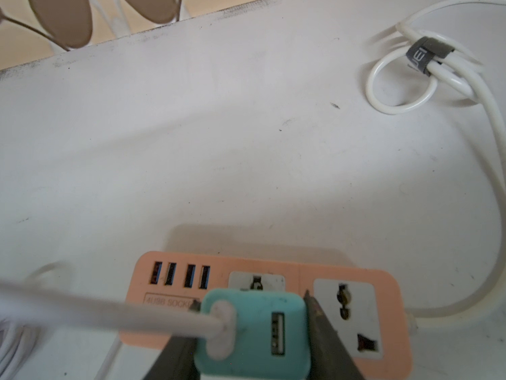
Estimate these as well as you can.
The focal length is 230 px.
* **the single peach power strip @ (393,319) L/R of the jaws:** Right.
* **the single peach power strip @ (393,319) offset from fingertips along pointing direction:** 0.018m.
